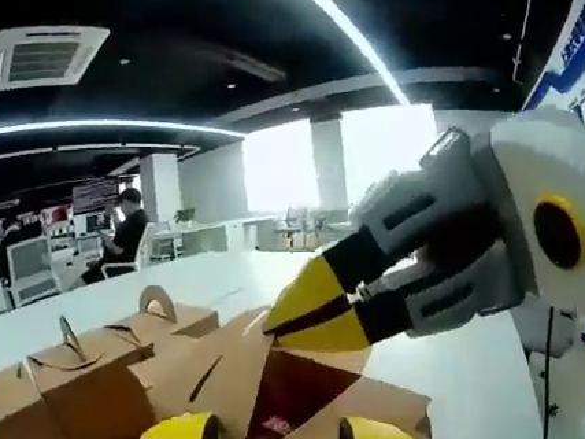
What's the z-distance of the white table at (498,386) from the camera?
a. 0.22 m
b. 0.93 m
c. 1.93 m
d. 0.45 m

a.

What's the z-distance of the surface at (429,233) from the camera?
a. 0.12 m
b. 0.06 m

a.

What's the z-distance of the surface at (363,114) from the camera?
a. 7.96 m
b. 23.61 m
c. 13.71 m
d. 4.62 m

d.

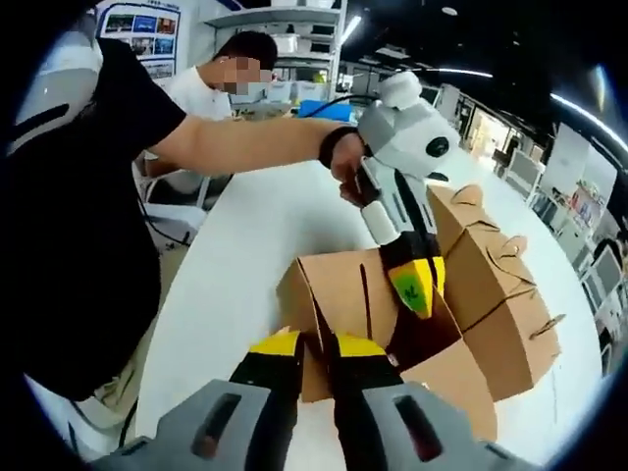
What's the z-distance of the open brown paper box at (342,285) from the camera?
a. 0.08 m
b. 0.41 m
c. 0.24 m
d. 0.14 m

d.

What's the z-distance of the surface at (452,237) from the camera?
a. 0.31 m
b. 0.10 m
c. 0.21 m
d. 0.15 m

c.

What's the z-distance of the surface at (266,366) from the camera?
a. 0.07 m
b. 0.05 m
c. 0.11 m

a.

